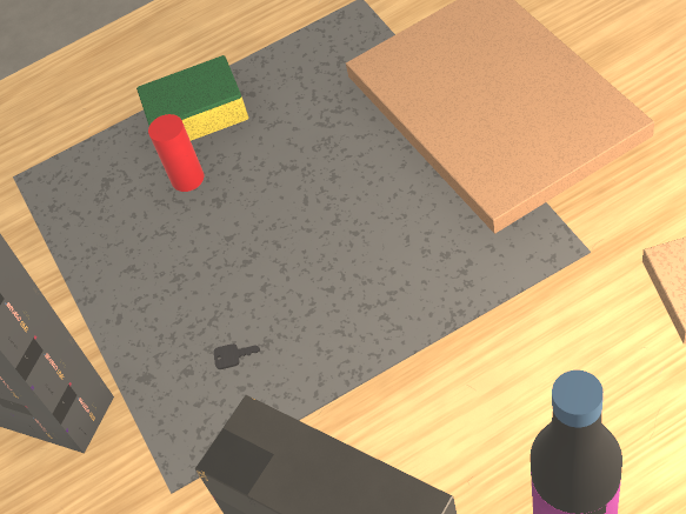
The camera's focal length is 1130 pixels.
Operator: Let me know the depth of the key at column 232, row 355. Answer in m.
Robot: 0.993 meters.
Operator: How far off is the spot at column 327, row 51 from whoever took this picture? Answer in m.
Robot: 1.194 meters.
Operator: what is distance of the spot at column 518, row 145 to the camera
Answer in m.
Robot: 1.053 meters.
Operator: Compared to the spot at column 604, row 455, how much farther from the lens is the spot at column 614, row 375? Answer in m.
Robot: 0.213 meters.
